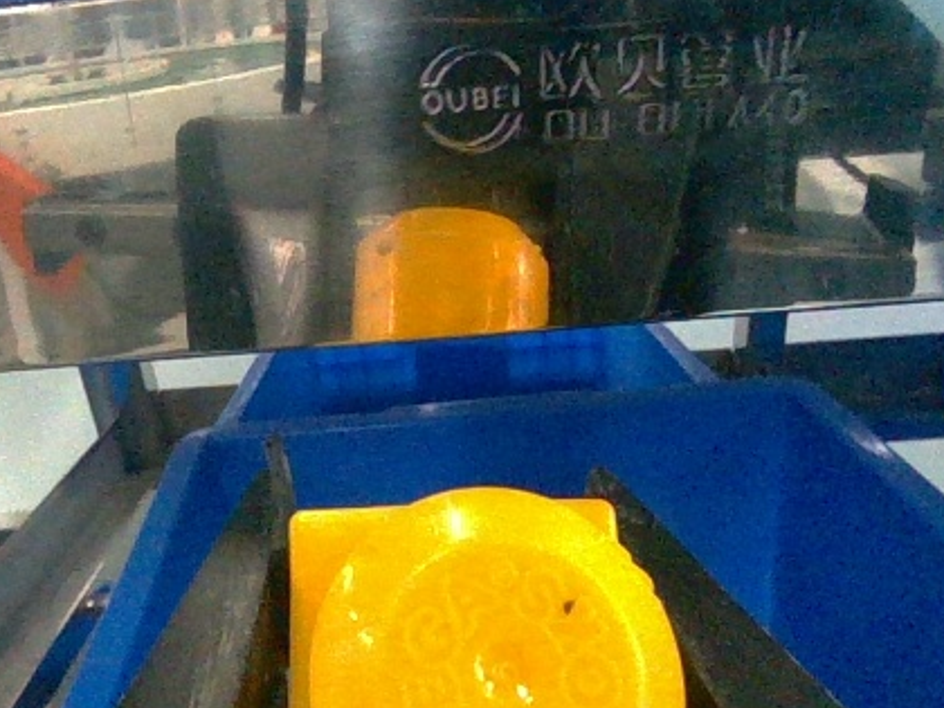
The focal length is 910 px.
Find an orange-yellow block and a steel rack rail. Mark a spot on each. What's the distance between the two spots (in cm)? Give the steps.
Orange-yellow block: at (488, 666), depth ≈ 6.6 cm
Steel rack rail: at (623, 149), depth ≈ 13.7 cm
Offset in the image plane ≈ 5.9 cm
Depth offset = 13.7 − 6.6 = 7.1 cm
Distance = √(offset in the image plane² + depth offset²) = √(5.9² + 7.1²) = 9.2 cm
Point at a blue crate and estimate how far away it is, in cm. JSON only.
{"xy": [870, 511], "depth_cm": 42.6}
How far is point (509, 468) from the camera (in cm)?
53.0
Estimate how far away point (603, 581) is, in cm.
7.0
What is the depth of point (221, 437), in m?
0.540
